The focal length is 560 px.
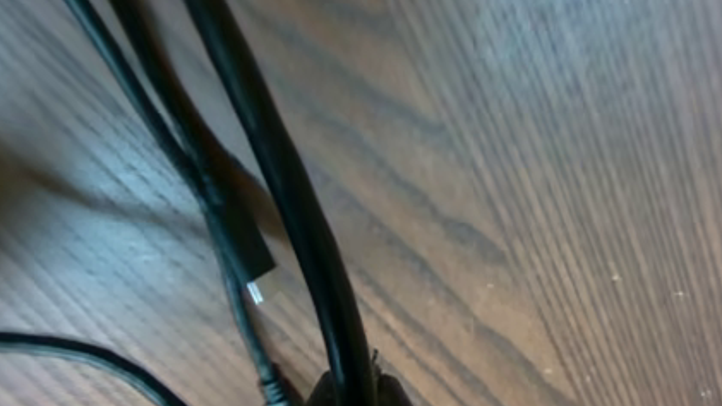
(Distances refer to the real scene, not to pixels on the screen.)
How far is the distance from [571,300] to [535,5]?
0.095 metres

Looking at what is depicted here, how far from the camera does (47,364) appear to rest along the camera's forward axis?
0.599 ft

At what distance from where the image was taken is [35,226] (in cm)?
16.1

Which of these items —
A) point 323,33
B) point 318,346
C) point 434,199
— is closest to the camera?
point 323,33

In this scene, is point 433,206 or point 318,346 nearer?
point 433,206

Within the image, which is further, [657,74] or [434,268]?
[434,268]

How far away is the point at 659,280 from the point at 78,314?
0.609 ft

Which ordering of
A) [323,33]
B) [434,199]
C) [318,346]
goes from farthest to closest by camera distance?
[318,346], [434,199], [323,33]

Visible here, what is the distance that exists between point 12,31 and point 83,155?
3.4cm

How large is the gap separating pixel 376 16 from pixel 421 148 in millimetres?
38

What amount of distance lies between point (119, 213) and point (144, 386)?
2.58 inches

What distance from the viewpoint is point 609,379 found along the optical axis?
19.7 centimetres

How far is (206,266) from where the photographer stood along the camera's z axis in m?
0.169

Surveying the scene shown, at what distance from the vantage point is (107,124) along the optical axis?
0.149 m

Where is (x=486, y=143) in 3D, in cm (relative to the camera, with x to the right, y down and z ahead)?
(3.5, -1.7, 15.6)

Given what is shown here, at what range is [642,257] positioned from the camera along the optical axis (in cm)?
17.5

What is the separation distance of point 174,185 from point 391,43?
0.236ft

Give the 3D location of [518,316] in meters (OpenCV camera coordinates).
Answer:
(0.052, 0.037, 0.182)

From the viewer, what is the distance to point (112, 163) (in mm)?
154

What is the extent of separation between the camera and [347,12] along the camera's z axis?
0.139 meters

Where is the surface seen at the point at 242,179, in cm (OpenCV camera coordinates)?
(-3.3, -0.7, 15.7)

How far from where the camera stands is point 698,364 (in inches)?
7.69
